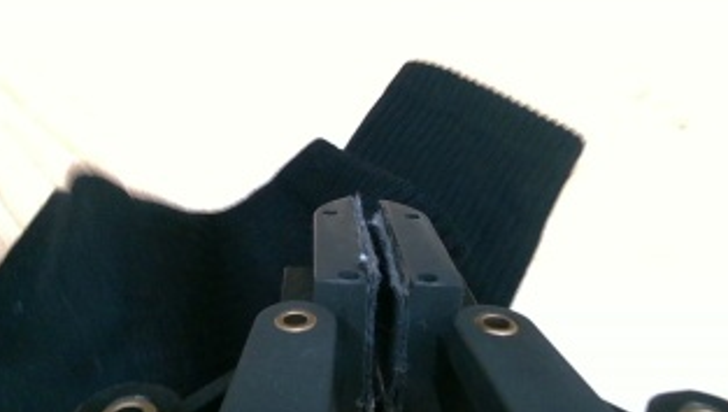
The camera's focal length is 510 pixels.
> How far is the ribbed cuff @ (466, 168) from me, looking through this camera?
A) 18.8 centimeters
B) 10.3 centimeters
A)
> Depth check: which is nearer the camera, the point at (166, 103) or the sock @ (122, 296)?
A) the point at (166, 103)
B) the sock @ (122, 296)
B)
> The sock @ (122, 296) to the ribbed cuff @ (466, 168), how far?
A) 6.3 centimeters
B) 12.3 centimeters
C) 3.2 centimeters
B)
